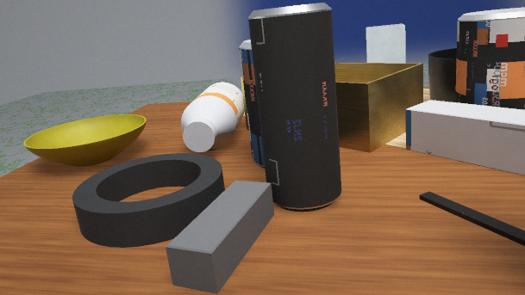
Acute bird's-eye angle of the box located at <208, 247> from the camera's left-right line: 68 degrees
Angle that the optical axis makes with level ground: 19 degrees
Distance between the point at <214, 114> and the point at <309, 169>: 157 mm
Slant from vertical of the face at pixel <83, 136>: 51 degrees
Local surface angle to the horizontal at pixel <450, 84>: 87 degrees
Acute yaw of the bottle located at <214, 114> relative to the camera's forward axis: 7 degrees
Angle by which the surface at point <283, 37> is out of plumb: 0 degrees
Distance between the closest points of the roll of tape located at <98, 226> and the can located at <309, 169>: 32 mm
